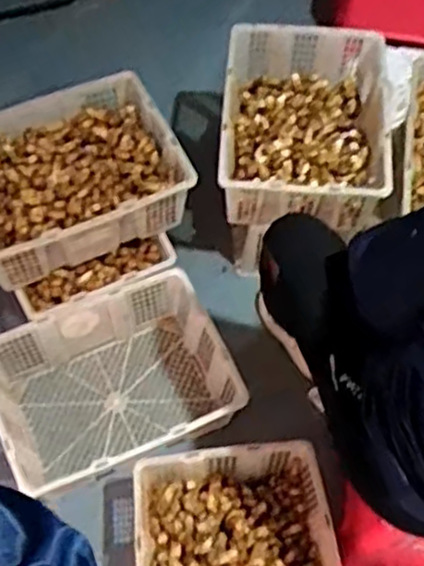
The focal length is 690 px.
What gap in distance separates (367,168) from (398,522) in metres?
0.786

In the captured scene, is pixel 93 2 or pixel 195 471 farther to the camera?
pixel 93 2

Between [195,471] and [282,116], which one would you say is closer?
[195,471]

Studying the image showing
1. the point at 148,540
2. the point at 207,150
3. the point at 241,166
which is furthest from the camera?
the point at 207,150

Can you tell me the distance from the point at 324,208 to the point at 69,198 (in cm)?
56.2

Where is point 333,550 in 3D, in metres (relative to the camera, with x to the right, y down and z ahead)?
(0.229, 0.502, 1.262)

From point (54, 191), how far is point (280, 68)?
0.638 meters

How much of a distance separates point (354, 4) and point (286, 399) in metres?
1.085

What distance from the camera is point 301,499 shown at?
1.355m

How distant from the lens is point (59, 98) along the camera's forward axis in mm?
1619

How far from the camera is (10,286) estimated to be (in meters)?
1.551

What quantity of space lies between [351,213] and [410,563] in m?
0.737

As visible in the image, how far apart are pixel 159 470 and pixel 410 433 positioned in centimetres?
56.3

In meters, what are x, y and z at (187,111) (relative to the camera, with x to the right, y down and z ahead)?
(-0.073, -0.487, 2.026)

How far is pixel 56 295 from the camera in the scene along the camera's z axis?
1.615 m

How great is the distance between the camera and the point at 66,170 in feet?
5.274

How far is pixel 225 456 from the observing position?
4.459 ft

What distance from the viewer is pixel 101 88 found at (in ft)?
5.291

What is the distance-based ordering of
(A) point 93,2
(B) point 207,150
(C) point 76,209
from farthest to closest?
(A) point 93,2
(B) point 207,150
(C) point 76,209

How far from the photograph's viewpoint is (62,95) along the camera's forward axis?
163.1 centimetres

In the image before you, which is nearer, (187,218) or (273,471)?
(273,471)

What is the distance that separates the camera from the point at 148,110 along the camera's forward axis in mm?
1622

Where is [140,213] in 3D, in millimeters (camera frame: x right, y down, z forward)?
(-154, -149, 1506)
